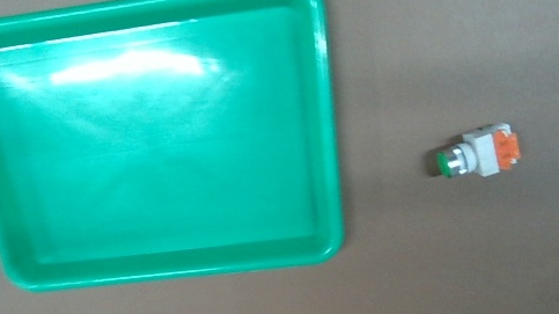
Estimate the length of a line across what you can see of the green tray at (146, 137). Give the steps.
Real size ≈ 24.6 cm
Edges: (123, 0), (166, 277)
Size in the image = sqrt((166 - 123)^2 + (277 - 0)^2) = 280 px
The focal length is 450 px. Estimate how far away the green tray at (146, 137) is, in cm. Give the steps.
Distance from the camera = focal length * real size / size in the image = 450 * 24.6 / 280 = 39.5 cm
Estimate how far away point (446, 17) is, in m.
0.38
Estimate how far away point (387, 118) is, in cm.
41.1
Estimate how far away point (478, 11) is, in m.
0.38
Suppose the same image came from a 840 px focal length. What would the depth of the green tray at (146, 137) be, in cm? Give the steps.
Distance from the camera = focal length * real size / size in the image = 840 * 24.6 / 280 = 73.8 cm
